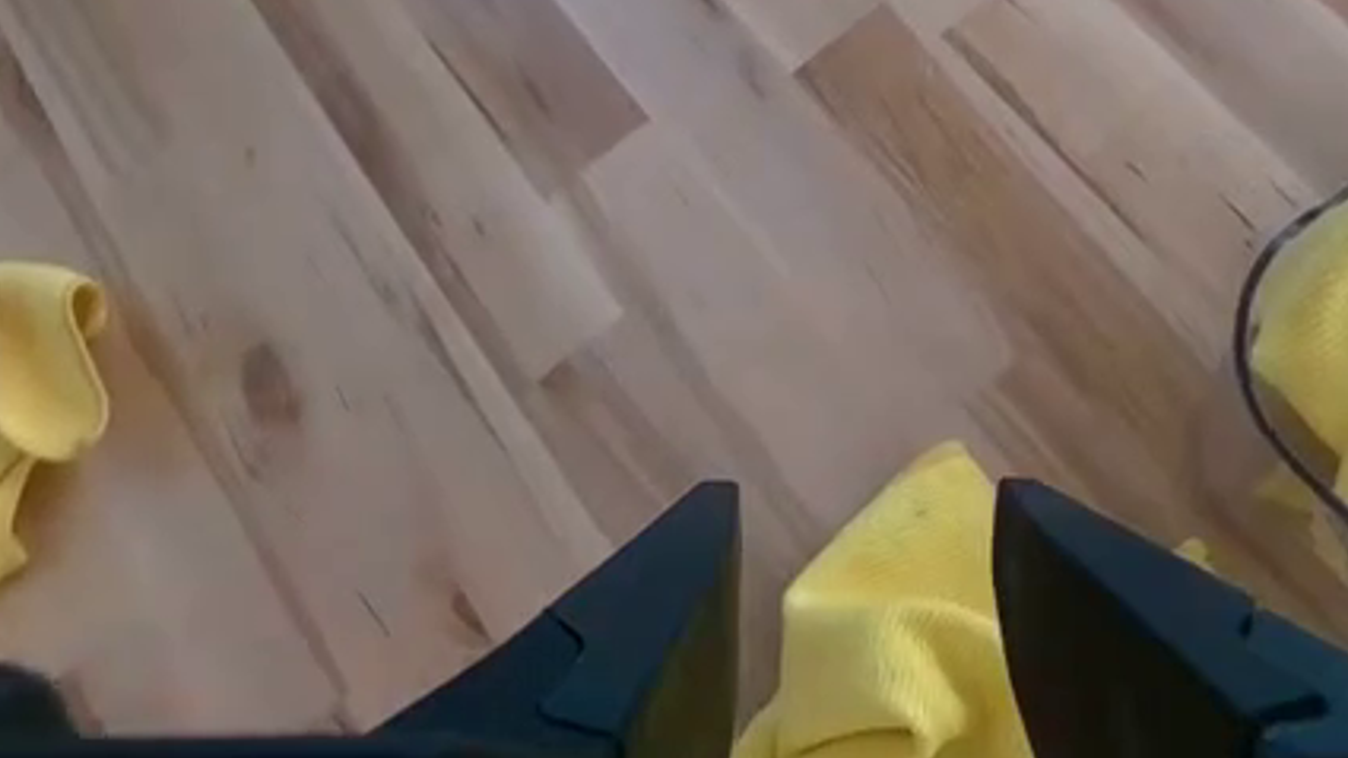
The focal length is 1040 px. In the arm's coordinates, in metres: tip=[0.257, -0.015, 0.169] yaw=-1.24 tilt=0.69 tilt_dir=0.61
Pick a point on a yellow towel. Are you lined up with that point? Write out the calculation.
Yellow towel: pixel (921, 521)
Spot straight below the gripper: (962, 601)
Offset right in the picture ~ -0.012 m
Offset up in the picture ~ 0.022 m
Picture right, in the arm's axes = (cos(yaw), sin(yaw)) = (cos(-1.24), sin(-1.24)) = (0.325, -0.946)
Picture up, in the arm's axes = (-sin(yaw), cos(yaw)) = (0.946, 0.325)
Move = offset right * picture right + offset up * picture up = -0.012 * (0.325, -0.946) + 0.022 * (0.946, 0.325) = (0.017, 0.019) m
New position = tip + move = (0.257, -0.015) + (0.017, 0.019) = (0.274, 0.004) m
Length of the move = sqrt(0.017**2 + 0.019**2) = 0.025 m
Lined up (within 0.02 m)? 0.025 >= 0.02, so no
